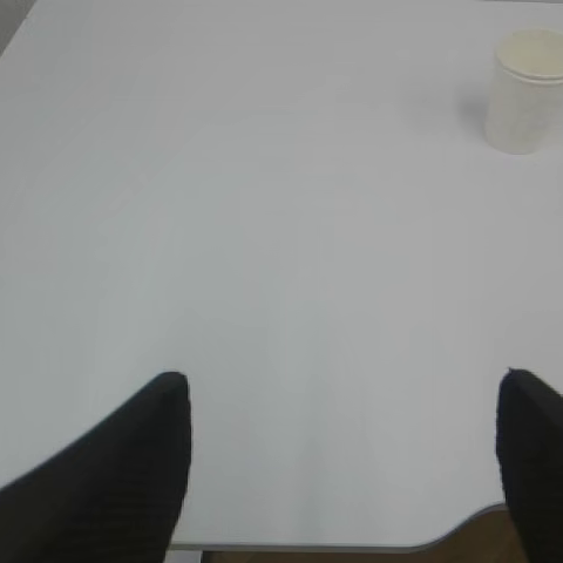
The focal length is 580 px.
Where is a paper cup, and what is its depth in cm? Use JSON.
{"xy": [538, 61], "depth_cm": 47.0}
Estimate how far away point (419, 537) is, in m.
0.325
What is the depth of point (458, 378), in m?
0.387
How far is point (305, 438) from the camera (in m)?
0.358
